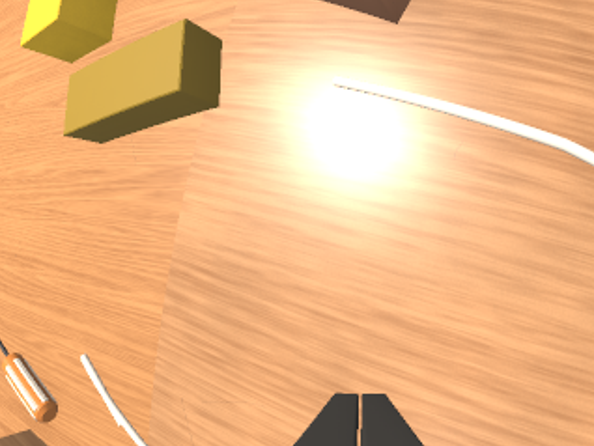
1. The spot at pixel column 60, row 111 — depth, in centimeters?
28.3cm
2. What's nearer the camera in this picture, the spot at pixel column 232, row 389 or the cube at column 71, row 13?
The spot at pixel column 232, row 389
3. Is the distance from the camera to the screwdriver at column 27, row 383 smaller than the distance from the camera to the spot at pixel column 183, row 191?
No
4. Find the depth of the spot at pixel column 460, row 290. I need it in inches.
6.0in
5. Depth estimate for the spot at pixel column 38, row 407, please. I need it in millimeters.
255mm
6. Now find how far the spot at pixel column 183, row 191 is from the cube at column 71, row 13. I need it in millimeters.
136mm
